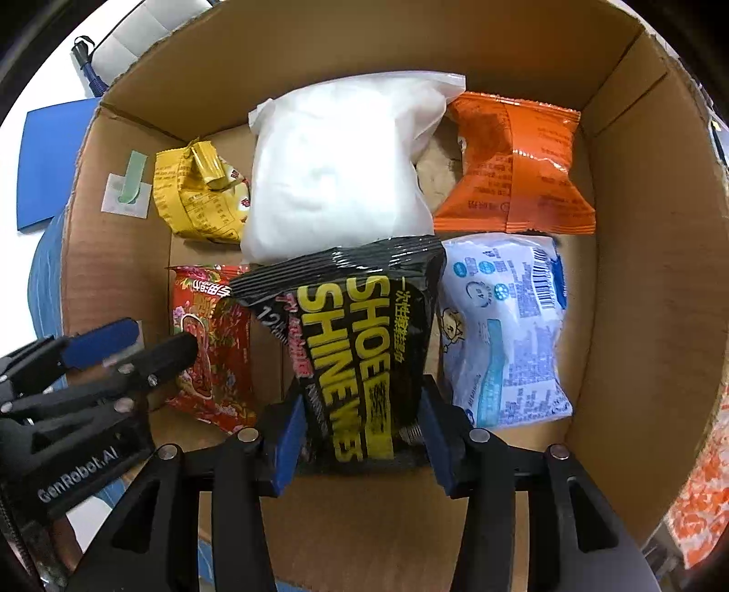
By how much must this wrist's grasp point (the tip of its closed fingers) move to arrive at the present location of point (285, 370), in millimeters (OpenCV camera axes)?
(-55, 6, 58)

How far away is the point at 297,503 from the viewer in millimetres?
142

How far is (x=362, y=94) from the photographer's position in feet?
0.352

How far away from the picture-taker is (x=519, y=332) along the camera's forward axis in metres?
0.110

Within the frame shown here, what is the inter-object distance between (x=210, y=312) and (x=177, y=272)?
0.052 metres

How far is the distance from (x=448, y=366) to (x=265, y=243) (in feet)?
0.382

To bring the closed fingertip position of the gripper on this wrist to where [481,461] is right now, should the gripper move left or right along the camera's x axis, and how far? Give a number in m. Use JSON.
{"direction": "right", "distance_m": 0.030}

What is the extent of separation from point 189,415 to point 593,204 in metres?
0.339

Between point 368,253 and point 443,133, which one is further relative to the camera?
point 443,133

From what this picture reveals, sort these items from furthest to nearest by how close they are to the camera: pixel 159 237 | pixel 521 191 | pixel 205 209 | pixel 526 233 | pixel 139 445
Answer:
pixel 159 237
pixel 205 209
pixel 526 233
pixel 521 191
pixel 139 445

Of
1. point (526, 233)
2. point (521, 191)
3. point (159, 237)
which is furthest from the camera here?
point (159, 237)

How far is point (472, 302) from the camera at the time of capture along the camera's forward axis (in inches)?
4.75

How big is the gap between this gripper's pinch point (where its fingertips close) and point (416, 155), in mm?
123

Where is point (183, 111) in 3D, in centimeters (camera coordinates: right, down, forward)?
(-13.6, -15.0, 13.9)

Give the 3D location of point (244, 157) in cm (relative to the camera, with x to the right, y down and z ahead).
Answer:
(-8.7, -11.2, 17.2)

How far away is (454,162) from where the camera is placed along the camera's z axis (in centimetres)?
14.8

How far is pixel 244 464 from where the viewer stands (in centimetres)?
6.1

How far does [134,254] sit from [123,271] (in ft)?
0.057

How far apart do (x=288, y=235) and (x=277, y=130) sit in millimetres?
57

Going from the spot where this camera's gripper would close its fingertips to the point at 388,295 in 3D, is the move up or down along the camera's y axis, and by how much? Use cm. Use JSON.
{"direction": "up", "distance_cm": 4.0}

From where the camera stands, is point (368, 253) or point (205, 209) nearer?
point (368, 253)

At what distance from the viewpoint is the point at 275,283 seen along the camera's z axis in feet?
0.268

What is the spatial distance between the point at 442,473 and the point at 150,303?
8.99 inches

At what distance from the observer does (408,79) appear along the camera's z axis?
4.18 inches

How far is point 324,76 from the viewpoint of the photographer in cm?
12.6

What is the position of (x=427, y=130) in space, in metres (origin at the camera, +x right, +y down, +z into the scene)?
(0.033, -0.092, 0.120)

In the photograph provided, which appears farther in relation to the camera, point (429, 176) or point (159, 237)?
point (159, 237)
